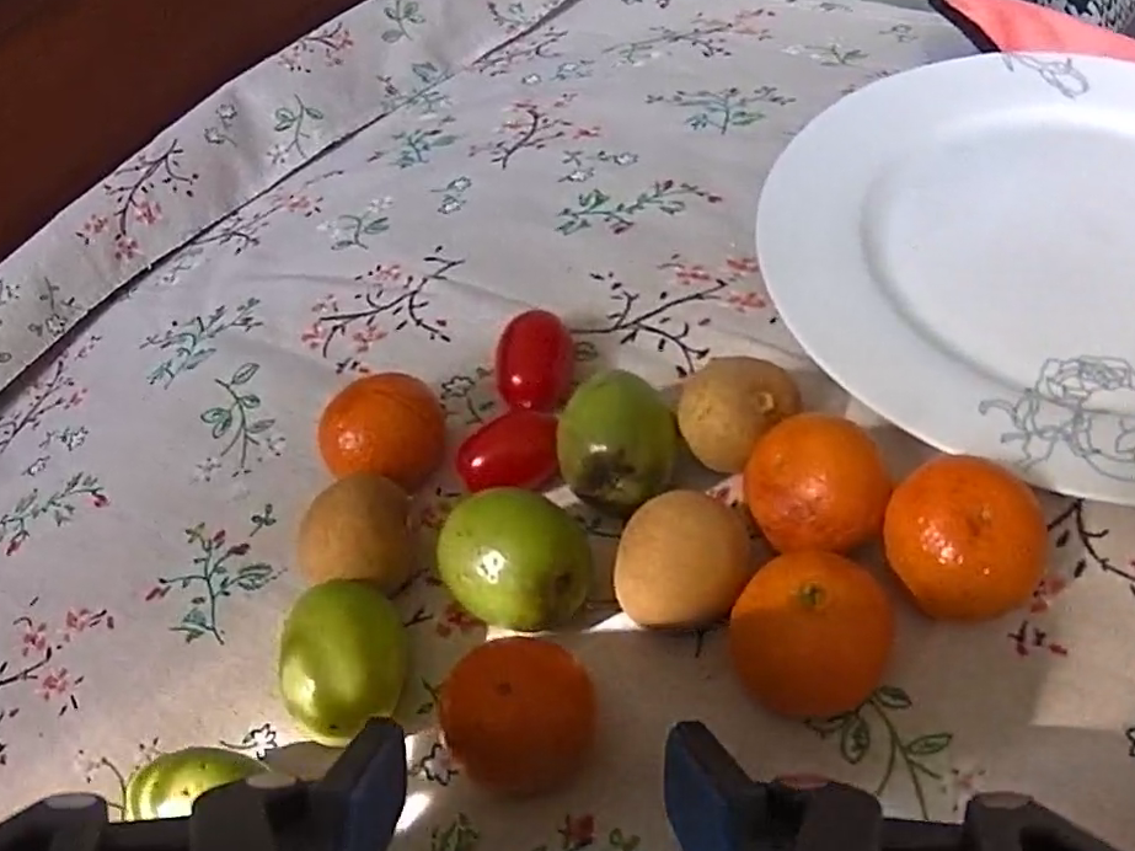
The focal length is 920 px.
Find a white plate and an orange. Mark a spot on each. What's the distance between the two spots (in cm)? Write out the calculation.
White plate: at (1085, 273), depth ≈ 21.5 cm
Orange: at (812, 617), depth ≈ 15.6 cm
Difference in the image plane ≈ 13.6 cm
Depth difference = 21.5 - 15.6 = 5.9 cm
Distance = sqrt(difference in the image plane^2 + depth difference^2) = sqrt(13.6^2 + 5.9^2) = 14.8 cm
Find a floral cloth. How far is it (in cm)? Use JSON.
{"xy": [26, 578], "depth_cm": 25.1}
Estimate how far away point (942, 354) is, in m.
0.208
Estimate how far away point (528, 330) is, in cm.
23.5
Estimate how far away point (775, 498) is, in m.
0.177
